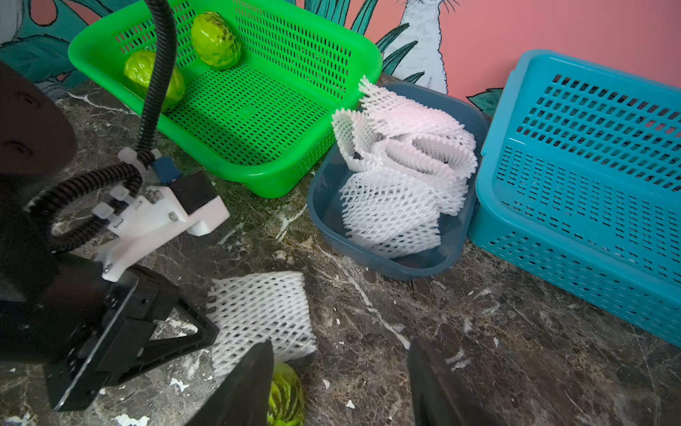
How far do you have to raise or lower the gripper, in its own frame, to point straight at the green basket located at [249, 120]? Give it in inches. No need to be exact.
Up by 2in.
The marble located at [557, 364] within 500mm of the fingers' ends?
Yes.
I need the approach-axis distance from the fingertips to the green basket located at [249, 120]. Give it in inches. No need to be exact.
14in.
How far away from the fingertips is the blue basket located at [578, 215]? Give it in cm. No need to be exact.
39cm.
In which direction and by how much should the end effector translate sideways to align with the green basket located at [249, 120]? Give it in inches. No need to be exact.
Left by 6in.
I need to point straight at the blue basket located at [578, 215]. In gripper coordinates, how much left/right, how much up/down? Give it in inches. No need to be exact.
Right by 13in and down by 2in.
